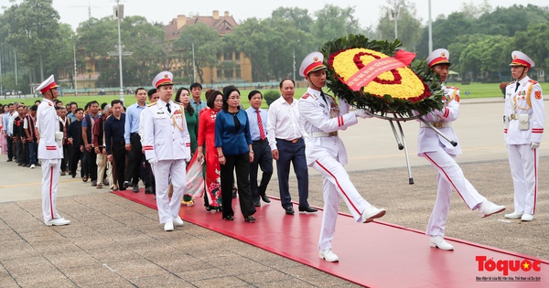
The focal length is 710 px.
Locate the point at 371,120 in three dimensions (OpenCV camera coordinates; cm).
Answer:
(468, -114, 3388)

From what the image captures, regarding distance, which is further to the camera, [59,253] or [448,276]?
[59,253]

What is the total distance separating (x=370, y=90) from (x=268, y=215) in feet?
12.8

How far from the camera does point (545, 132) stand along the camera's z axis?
22500 mm

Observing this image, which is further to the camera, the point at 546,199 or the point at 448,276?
the point at 546,199

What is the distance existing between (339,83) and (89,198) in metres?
6.72

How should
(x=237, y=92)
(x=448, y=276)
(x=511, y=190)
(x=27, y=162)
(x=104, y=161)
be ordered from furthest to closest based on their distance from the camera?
(x=27, y=162)
(x=104, y=161)
(x=511, y=190)
(x=237, y=92)
(x=448, y=276)

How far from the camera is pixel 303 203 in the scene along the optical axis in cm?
969

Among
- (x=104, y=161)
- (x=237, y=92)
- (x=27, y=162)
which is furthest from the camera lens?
(x=27, y=162)

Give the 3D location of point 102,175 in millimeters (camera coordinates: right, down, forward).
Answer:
(-3290, 596, 13523)

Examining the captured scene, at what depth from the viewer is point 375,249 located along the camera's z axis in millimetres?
7250

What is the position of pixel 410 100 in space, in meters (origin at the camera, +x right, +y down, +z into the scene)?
(1.20, -0.39, 6.22)

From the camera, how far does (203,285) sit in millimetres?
6055

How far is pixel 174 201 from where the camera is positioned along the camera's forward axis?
9.20 metres

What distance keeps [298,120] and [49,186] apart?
3.51m

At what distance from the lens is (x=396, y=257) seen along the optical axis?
6.83 meters

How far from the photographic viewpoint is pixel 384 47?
706cm

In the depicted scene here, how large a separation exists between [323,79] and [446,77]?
126cm

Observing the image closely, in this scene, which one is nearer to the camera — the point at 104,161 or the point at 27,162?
the point at 104,161

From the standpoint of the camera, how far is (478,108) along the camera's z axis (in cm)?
4072

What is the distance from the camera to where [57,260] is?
729 cm

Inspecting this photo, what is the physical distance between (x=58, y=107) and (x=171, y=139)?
782 cm

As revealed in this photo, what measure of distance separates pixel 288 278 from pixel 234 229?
99.5 inches
